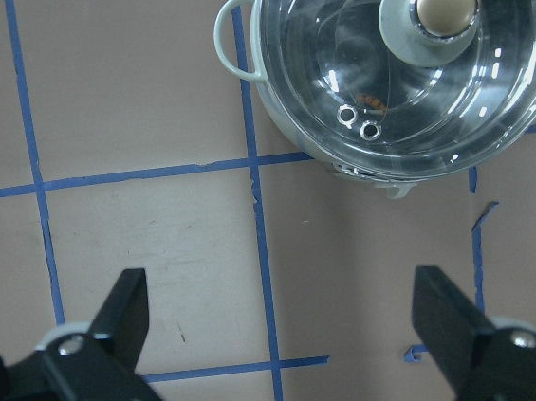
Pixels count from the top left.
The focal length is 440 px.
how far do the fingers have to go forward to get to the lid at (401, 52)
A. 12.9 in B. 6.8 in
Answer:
B
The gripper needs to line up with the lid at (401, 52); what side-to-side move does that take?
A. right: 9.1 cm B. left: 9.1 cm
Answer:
A
